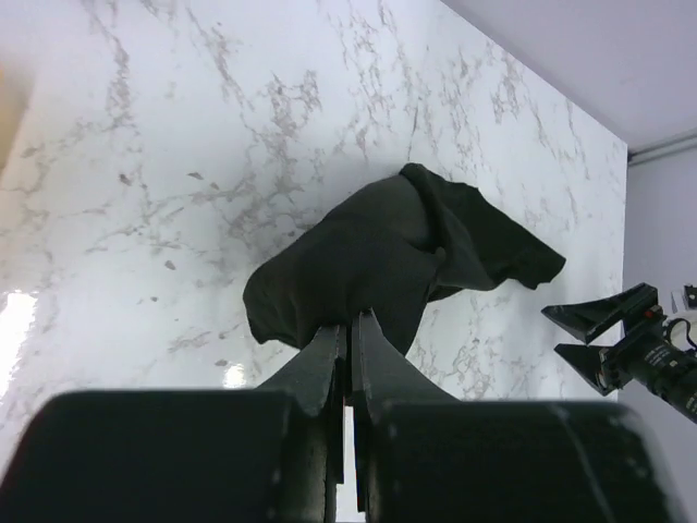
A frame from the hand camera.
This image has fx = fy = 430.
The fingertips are 12 inches off the table.
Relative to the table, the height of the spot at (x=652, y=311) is 7 inches.
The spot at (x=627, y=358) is 6 inches above the table.
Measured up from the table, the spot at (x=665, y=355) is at 7 inches.
